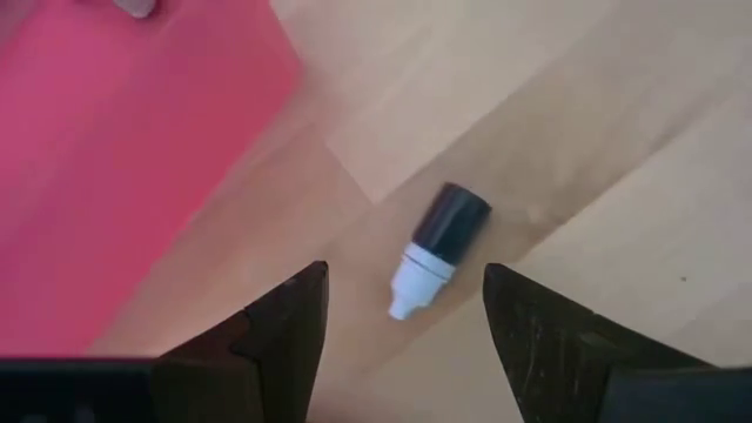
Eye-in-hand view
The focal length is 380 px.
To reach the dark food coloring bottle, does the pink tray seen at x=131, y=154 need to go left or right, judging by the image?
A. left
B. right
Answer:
B. right
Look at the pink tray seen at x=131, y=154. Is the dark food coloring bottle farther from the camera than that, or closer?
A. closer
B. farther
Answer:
A. closer
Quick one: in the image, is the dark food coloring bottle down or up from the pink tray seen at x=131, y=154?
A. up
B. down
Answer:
B. down
